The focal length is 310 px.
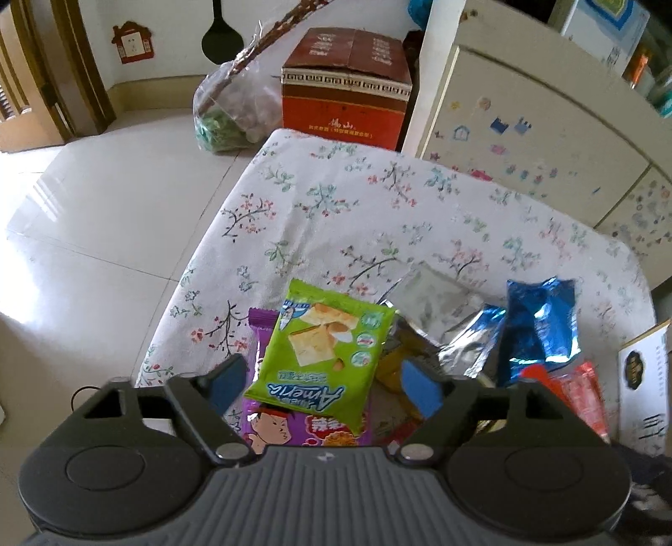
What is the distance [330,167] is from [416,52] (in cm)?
47.0

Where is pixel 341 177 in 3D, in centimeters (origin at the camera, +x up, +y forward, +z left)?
(11.0, 29.6, -1.5)

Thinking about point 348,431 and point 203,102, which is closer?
point 348,431

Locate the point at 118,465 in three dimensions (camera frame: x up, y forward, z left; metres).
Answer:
(-0.036, 0.045, 0.042)

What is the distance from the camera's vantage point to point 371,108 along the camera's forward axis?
0.448m

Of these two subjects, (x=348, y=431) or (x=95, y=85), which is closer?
(x=348, y=431)

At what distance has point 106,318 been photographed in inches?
19.71

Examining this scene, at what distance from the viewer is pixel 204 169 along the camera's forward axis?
68.3 cm

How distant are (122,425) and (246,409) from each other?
5.05 inches

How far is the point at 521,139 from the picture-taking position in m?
0.251

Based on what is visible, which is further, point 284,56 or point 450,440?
point 284,56

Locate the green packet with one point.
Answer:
[324, 357]

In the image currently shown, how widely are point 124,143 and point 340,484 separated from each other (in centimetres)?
104.3

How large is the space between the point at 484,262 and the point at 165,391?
27.0 centimetres

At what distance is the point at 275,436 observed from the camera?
16.9cm

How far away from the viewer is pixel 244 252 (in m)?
0.253

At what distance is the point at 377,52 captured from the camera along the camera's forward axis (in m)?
0.447

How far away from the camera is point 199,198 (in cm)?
64.0
